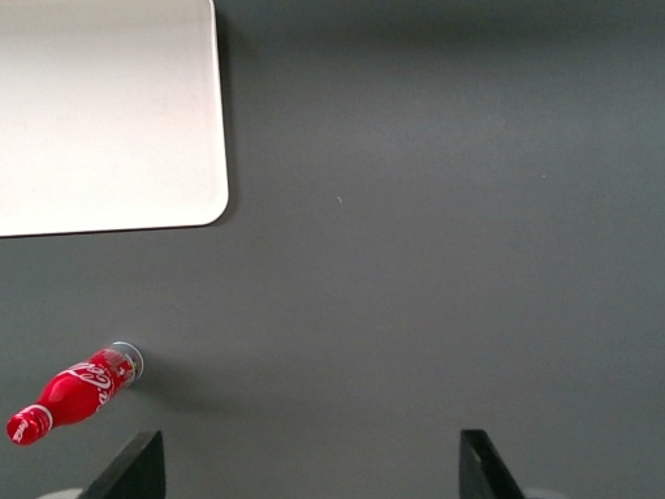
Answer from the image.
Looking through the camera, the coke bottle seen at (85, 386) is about 48.1 cm away.
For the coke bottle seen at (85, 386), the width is 5.0 cm.
